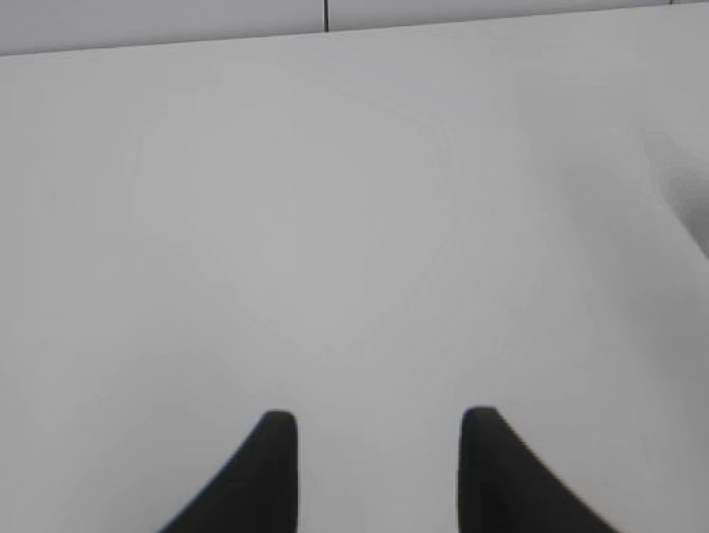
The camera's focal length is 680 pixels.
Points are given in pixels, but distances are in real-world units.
The segment joining point [669, 457] and point [242, 439] has a length of 247 mm.
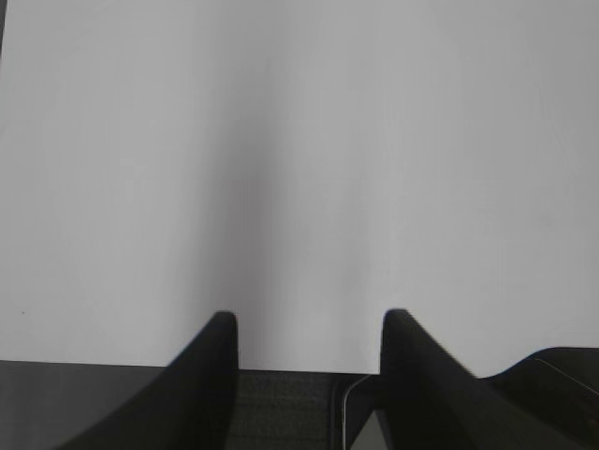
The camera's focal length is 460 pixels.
The segment joining point [255, 167] and point [271, 96] has a length of 60 mm.
